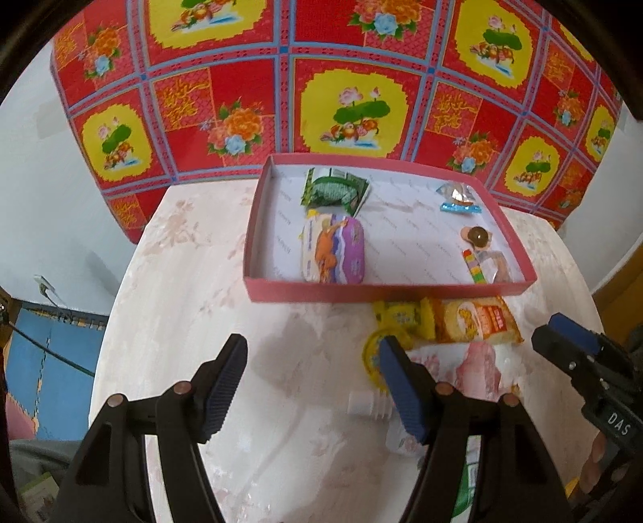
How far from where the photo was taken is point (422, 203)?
267 millimetres

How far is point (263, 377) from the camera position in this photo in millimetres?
153

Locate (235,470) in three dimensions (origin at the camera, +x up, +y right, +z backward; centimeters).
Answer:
(-12.5, -4.9, -11.4)

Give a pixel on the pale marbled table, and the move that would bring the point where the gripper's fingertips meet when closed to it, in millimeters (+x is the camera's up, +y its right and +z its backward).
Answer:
(181, 305), offset (9, -104, -48)

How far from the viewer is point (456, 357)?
0.125 m

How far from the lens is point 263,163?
0.877 ft

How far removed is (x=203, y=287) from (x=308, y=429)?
0.445 ft

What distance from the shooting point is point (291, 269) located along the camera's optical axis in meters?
0.203

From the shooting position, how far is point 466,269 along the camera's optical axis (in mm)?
215

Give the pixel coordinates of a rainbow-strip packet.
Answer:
(475,266)

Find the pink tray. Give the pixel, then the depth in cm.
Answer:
(385,290), 16.8 cm

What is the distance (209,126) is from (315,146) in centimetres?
12.2

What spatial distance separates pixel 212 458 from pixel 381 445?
0.111 metres

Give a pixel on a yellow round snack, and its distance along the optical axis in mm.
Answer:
(371, 350), 149 mm

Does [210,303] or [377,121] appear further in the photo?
[377,121]

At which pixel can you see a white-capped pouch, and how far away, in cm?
(363, 402), 13.3 cm

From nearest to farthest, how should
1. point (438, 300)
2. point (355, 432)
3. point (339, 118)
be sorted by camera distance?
point (355, 432) → point (438, 300) → point (339, 118)

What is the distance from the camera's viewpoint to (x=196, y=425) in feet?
0.197

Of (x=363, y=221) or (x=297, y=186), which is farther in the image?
(x=297, y=186)

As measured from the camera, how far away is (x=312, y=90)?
19.6cm

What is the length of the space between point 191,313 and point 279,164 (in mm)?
189

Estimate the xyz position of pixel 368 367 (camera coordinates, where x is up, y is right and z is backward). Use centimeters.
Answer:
(-6.0, 3.7, -14.8)
